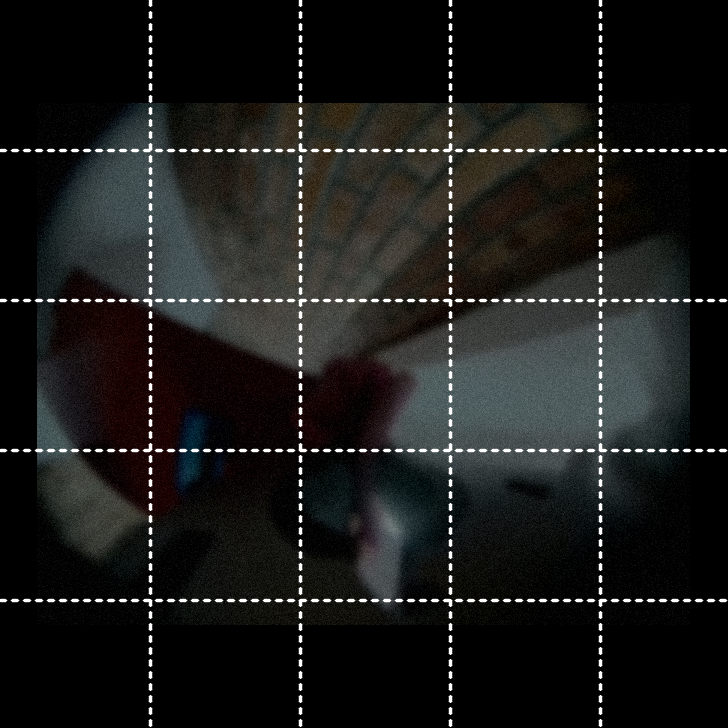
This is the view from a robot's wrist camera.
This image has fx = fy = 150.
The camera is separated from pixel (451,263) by 21.8 centimeters.
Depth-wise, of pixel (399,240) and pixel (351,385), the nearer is pixel (351,385).
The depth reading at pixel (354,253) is 25.6 centimeters.
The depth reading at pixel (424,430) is 202.0 centimeters.
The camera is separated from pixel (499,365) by 21.0 centimeters.
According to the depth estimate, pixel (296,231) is 22.4 centimeters from the camera.
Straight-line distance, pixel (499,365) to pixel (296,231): 43.9 centimeters.
